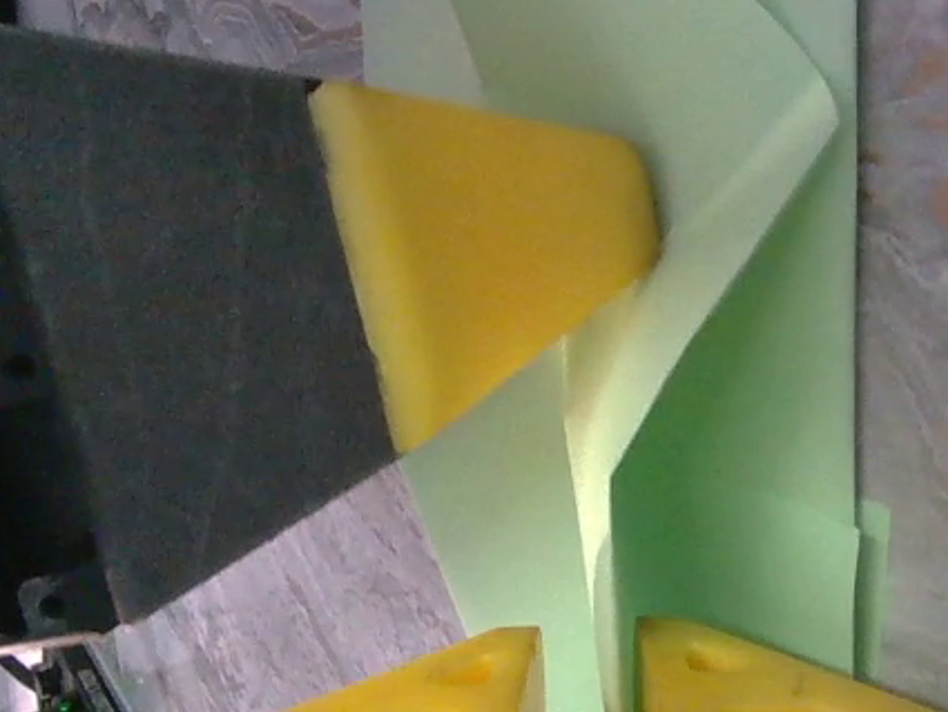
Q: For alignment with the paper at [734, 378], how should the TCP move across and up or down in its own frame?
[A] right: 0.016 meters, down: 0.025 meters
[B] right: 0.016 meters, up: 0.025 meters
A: [B]
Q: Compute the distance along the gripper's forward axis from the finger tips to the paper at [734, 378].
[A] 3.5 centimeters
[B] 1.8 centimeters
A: [B]
